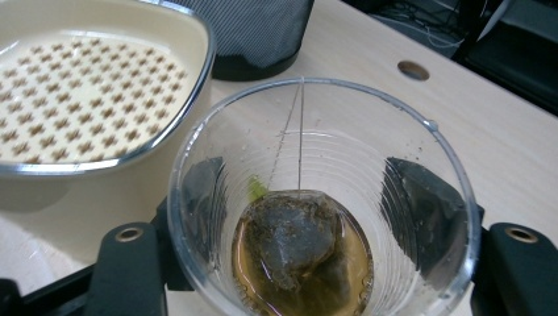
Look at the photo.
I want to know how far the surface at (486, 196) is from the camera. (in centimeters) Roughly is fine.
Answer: 30 centimeters
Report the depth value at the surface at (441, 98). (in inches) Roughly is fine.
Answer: 15 inches
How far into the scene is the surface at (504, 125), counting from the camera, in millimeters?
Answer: 374 millimeters
